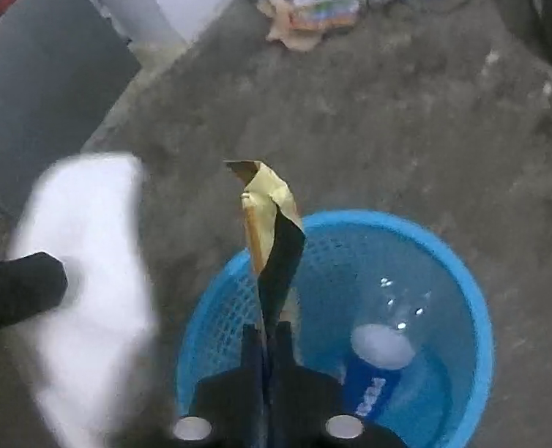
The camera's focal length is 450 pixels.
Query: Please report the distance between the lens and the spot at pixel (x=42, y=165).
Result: I'd estimate 99.3 centimeters.
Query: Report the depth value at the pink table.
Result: The camera can't see the pink table from here.
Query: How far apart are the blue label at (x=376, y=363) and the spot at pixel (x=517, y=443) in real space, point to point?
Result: ~21.4 centimeters
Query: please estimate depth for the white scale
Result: I can't see the white scale here.
